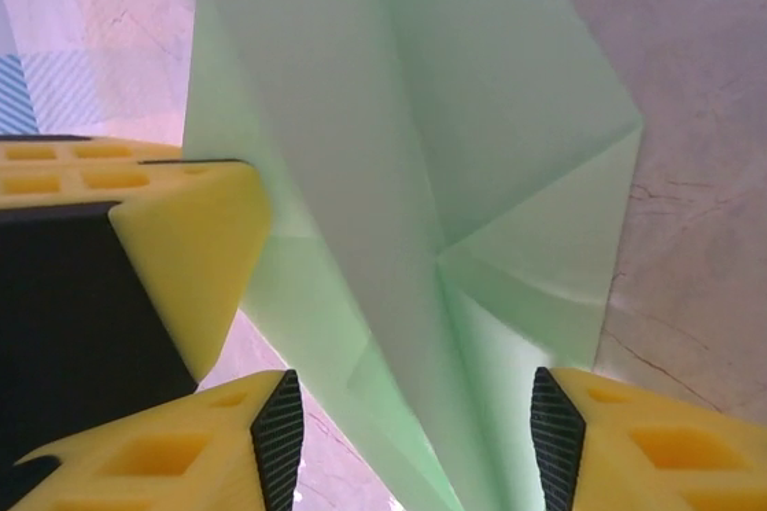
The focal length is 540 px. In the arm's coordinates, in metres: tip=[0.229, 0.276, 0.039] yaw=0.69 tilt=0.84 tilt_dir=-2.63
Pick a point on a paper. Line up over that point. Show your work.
Paper: at (435, 122)
Spot straight below the gripper: (517, 331)
Offset right in the image: about -0.022 m
Offset up in the image: about 0.041 m
Image right, in the arm's axes = (cos(yaw), sin(yaw)) = (cos(0.69), sin(0.69)) = (0.771, 0.637)
Image up, in the arm's axes = (-sin(yaw), cos(yaw)) = (-0.637, 0.771)
Move = offset right * image right + offset up * image up = -0.022 * (0.771, 0.637) + 0.041 * (-0.637, 0.771) = (-0.043, 0.018) m
Target = tip + move = (0.229, 0.276) + (-0.043, 0.018) = (0.186, 0.294) m
Distance to move = sqrt((-0.043)^2 + 0.018^2) = 0.047 m
Lined up already (within 0.02 m)? 0.047 >= 0.02, so no
